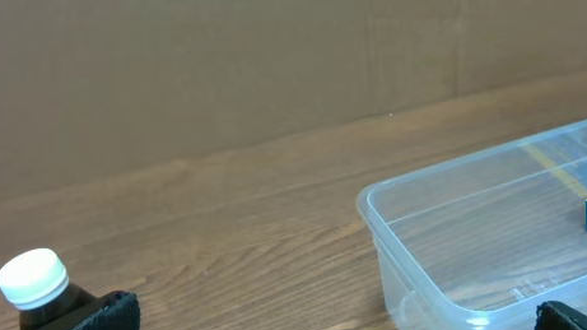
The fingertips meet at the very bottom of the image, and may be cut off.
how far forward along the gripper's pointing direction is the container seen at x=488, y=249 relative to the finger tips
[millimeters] Approx. 213 mm.
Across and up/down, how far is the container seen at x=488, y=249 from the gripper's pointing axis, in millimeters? 129 mm to the right and 141 mm down.
